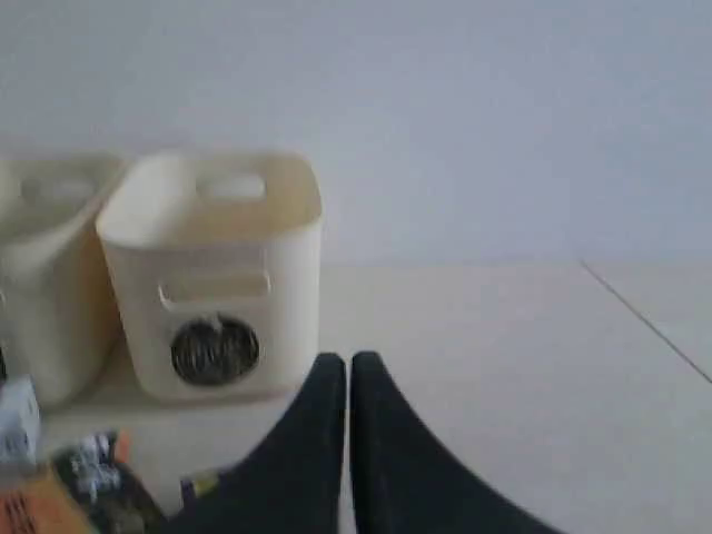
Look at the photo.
what's the side-to-side gap from the fingers to the circle bin seen at (x=226, y=319)
I need it in meters. Return JSON. Use signs: + is left. Answer: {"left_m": 0.095}
How far is the circle bin seen at (x=226, y=319) from me, looking through this camera? I need it in meters. Return JSON. Answer: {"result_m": 0.425}
